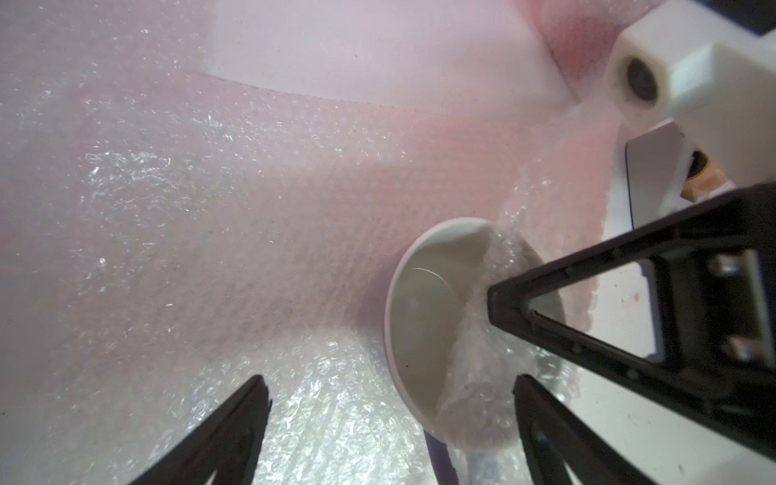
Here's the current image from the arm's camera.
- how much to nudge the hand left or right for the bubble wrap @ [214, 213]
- 10.9 centimeters to the left, roughly.
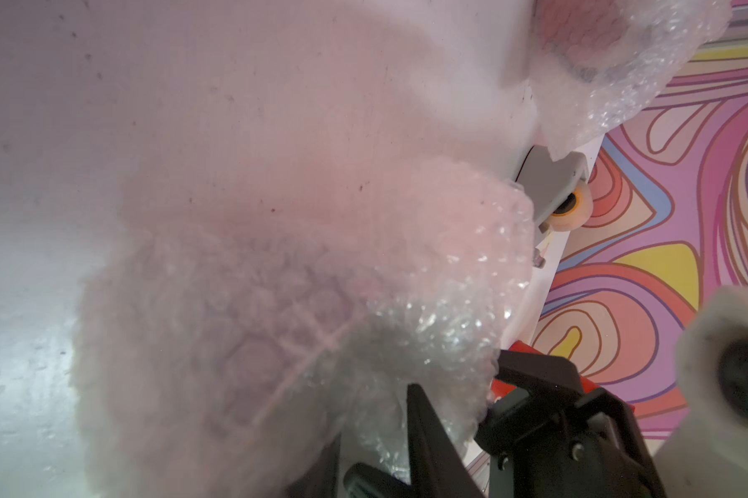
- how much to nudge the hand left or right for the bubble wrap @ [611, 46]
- 16.1 centimeters to the right, roughly.
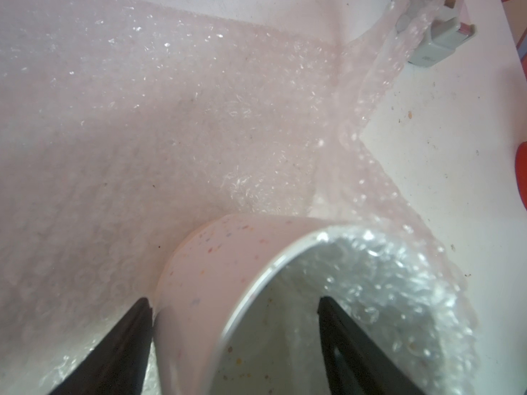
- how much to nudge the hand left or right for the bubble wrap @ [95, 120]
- 7.3 centimeters to the left, roughly.
